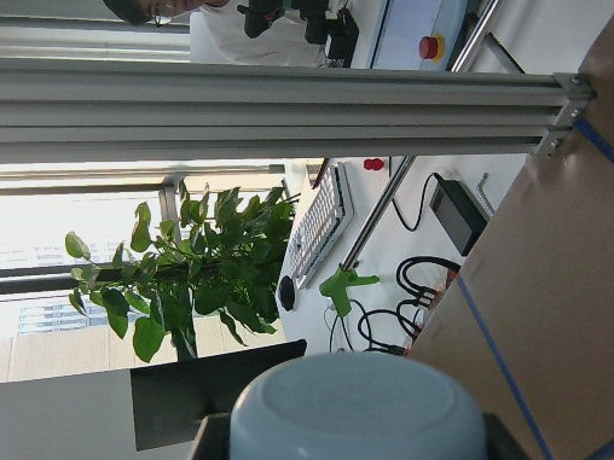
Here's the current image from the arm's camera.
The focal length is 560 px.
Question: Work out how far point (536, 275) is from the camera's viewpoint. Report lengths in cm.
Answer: 52.9

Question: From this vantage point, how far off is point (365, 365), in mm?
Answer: 145

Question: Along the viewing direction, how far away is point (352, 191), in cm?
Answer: 113.2

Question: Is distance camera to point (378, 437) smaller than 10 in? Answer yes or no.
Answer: Yes.

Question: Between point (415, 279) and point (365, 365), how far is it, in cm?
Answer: 73.0

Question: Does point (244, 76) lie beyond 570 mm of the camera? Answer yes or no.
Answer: No.

